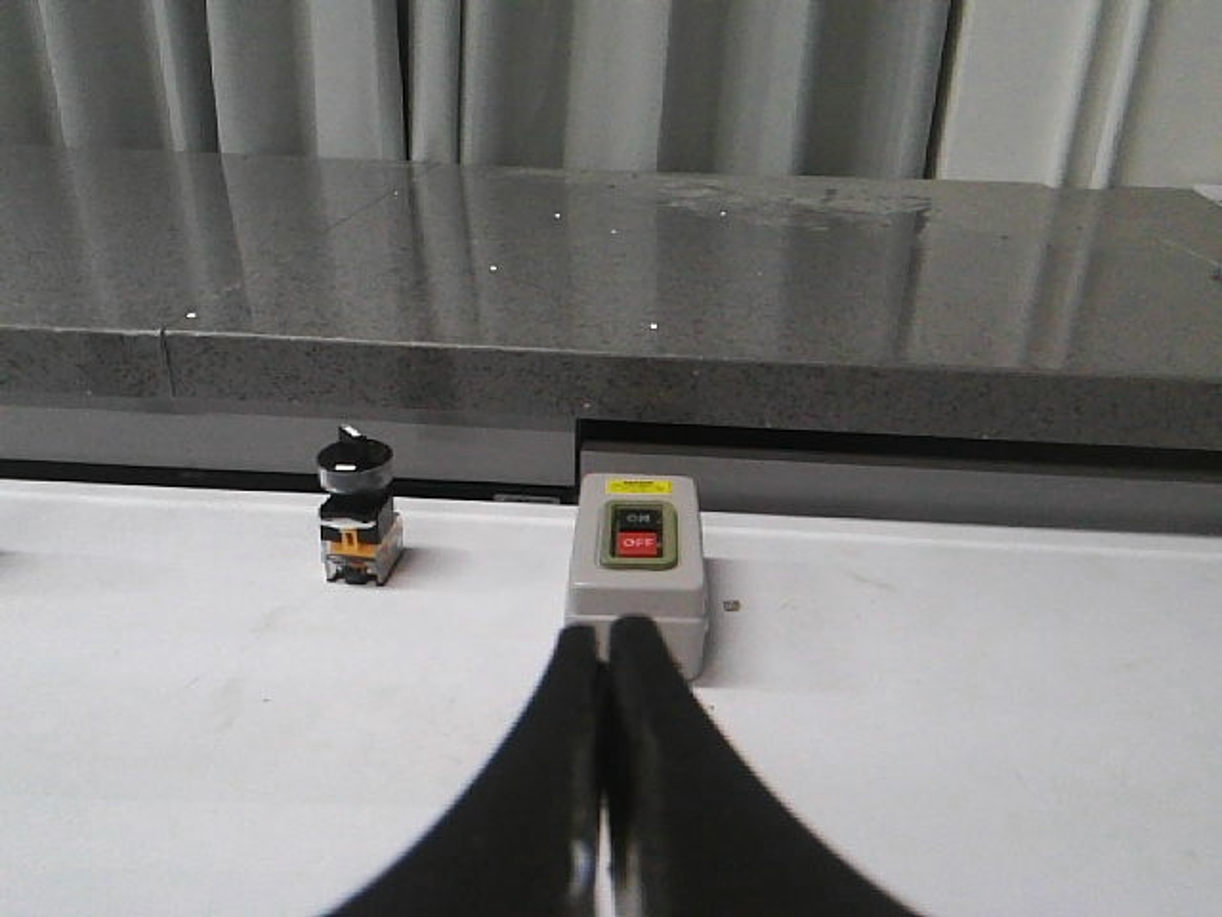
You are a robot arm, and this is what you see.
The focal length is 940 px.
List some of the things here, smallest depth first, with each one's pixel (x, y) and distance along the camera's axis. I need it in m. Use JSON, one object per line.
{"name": "gray control box", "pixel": [638, 539], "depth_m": 0.412}
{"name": "small black orange device", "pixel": [359, 528], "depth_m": 0.444}
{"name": "gray curtain", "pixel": [743, 86], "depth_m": 1.065}

